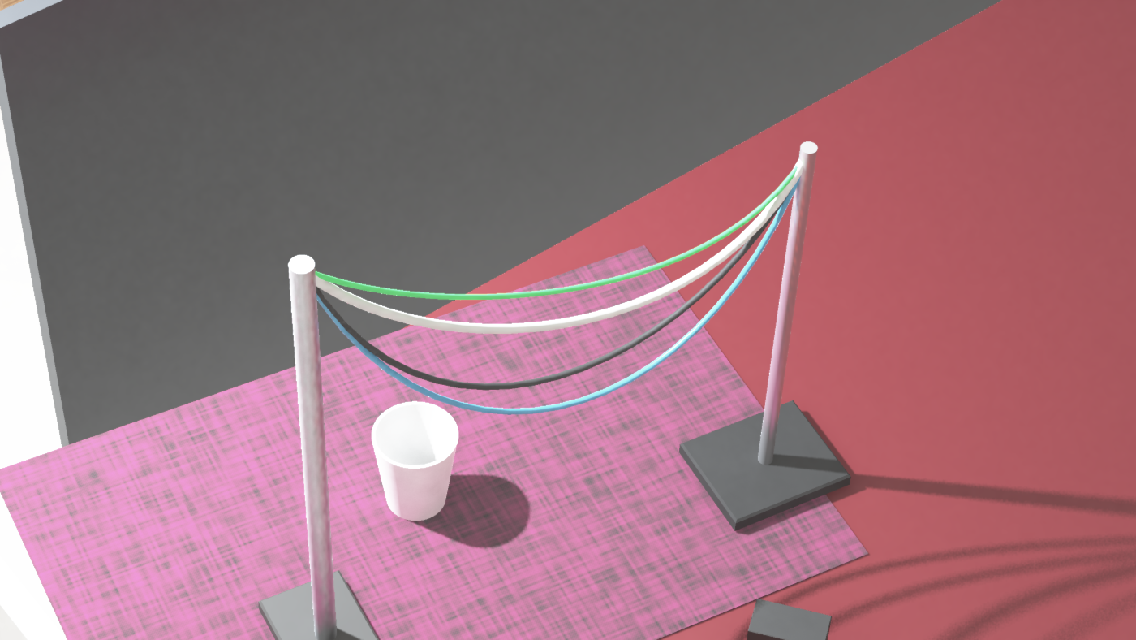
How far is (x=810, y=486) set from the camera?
2201mm

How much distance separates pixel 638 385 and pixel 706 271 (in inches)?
12.92

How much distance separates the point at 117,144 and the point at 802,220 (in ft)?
2.410

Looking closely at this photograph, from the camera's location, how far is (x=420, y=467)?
2.112 metres

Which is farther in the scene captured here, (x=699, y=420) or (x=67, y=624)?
(x=699, y=420)

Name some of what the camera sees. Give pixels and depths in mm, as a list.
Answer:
- cup (415, 457): 2198 mm

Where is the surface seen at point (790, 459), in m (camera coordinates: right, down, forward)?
(0.196, 0.122, 2.222)

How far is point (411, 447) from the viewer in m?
2.190

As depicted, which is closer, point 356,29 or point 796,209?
point 796,209

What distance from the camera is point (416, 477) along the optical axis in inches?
83.62

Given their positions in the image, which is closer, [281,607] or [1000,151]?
[281,607]

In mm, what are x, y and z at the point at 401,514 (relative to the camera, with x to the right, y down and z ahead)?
(-144, 167, 2178)

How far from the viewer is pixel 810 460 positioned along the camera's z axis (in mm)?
2222

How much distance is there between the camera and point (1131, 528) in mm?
2203

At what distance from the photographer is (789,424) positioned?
2.249m

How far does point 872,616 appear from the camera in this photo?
2.130 metres

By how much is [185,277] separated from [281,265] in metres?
0.126

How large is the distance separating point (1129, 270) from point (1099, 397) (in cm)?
17.0
